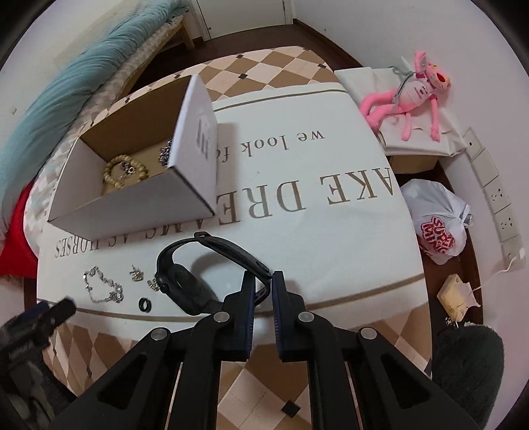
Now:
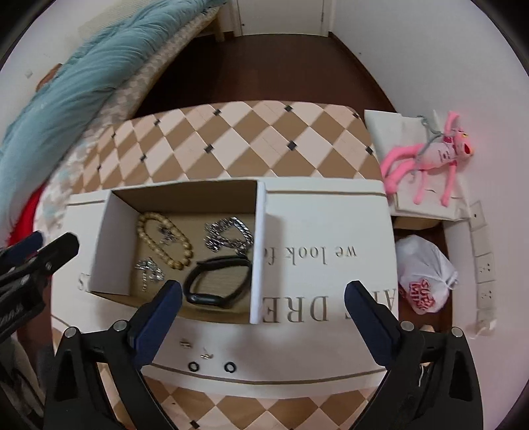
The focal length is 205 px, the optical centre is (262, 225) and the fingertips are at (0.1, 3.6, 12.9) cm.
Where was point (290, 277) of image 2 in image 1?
[247, 168]
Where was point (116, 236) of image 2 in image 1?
[80, 177]
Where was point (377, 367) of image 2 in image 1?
[412, 271]
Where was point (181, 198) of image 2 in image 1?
[134, 126]
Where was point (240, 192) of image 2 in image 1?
[178, 93]
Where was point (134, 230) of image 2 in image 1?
[101, 178]
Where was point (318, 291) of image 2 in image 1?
[285, 178]
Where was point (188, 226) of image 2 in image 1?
[146, 155]
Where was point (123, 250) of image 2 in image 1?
[87, 192]
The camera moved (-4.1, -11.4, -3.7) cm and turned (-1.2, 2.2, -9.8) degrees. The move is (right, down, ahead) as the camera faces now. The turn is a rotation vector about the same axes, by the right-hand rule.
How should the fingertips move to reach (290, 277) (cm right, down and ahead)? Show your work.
Match in image 1: (247, 168)
Lens distortion: small
Corrected for the turn = (247, 168) rotated by (1.2, -2.2, 9.8) degrees = (249, 161)
Disparity in y = 161 - 277 = -116 px
Pixels from centre = 161 - 225 = -64 px
Depth = (focal length * move down - pixels from centre * move ahead) / disparity = (205 * (-11.4) - (-64) * (-3.7)) / (-116) = (-2337 - 236.8) / (-116) = -2573.8 / (-116) = 22.2 cm
Right of the camera: about 3.1 cm
Down from the camera: about 5.8 cm
From the fingertips = (right, down, depth) - fingertips = (3.1, 5.8, 22.2) - (0.1, 3.6, 12.9) = (3.0, 2.2, 9.3) cm
Would closing now pinch that exact spot? no
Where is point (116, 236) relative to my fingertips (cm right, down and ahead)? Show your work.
Match in image 1: (80, 177)
Lens distortion: too large to triangulate
Depth: about 19.8 cm
Right of the camera: about -17.5 cm
Down from the camera: about 1.4 cm
From the fingertips = (right, down, depth) - fingertips = (-17.5, 1.4, 19.8) - (0.1, 3.6, 12.9) = (-17.6, -2.2, 6.9) cm
Would closing now pinch that exact spot? no
